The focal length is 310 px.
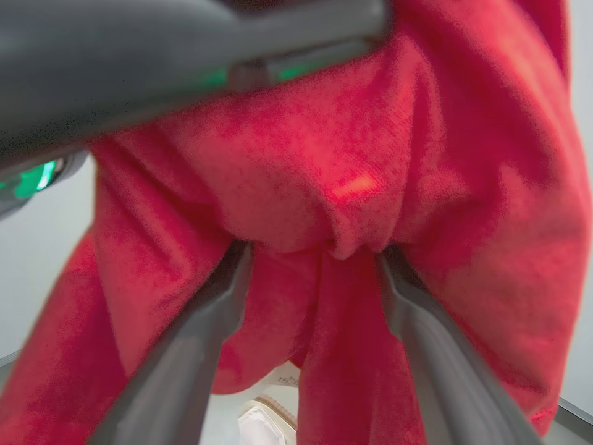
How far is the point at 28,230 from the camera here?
1.547 feet

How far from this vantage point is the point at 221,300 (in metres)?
0.08

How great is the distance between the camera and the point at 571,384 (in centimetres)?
53.2

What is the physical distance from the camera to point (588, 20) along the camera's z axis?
0.38m

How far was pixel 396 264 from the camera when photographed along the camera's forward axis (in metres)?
0.09

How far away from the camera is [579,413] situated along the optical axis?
1.760ft

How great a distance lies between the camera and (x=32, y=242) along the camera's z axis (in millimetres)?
481
